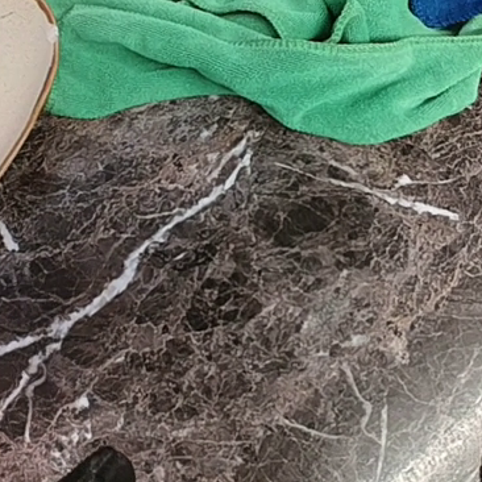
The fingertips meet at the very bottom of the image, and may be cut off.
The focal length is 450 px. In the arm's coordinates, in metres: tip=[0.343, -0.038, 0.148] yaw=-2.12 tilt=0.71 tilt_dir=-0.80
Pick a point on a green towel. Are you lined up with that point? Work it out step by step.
Green towel: pixel (264, 8)
Where the gripper would land if lowered straight down: (254, 408)
Error right in the picture ≈ -0.002 m
Error up in the picture ≈ 0.205 m
Picture right, in the arm's axes = (cos(yaw), sin(yaw)) = (cos(-2.12), sin(-2.12)) = (-0.522, -0.853)
Picture up, in the arm's axes = (-sin(yaw), cos(yaw)) = (0.853, -0.522)
Move = error right · picture right + error up · picture up = -0.002 · (-0.522, -0.853) + 0.205 · (0.853, -0.522) = (0.176, -0.105) m
New position = tip + move = (0.343, -0.038) + (0.176, -0.105) = (0.519, -0.143) m
Length of the move = √(0.176² + (-0.105)²) = 0.205 m
Lined up (within 0.02 m)? 0.205 ≥ 0.02, so no
